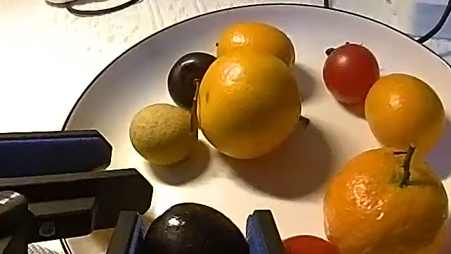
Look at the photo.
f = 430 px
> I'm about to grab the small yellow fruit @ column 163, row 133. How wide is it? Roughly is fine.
~26 mm
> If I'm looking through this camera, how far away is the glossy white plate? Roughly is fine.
~172 mm
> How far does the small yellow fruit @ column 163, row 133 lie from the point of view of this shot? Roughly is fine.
~173 mm
